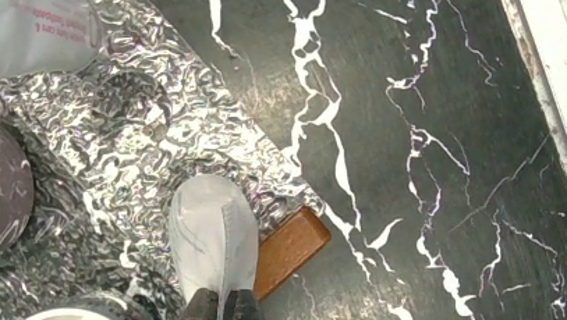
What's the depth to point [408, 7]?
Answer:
I'd estimate 341 millimeters.
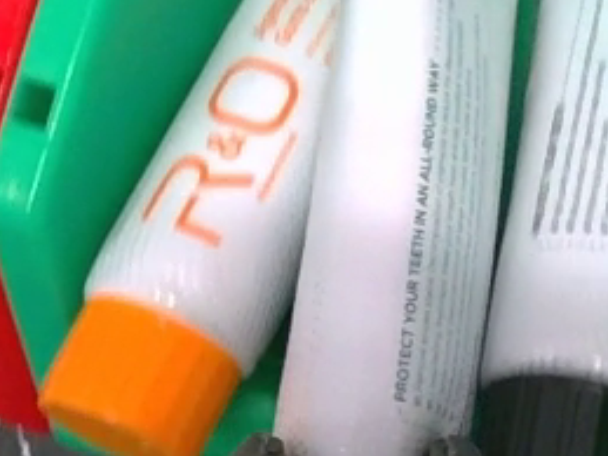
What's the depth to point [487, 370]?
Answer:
I'd estimate 155 millimeters.
